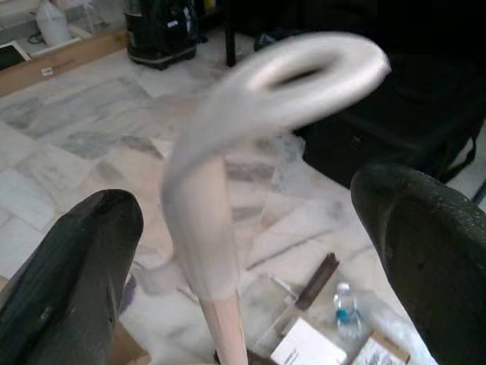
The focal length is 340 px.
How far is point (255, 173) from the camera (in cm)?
111.1
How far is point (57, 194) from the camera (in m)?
1.10
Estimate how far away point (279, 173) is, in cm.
110.1
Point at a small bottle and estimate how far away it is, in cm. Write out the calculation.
Location: (348, 319)
Endpoints: (343, 283), (351, 338)
Size in pixels = √((351 − 343)² + (338 − 283)²) = 56 px
True size ≈ 12.4 cm
Distance from the camera = focal length × true size / size in pixels = 340 × 12.4 / 56 = 75.3 cm
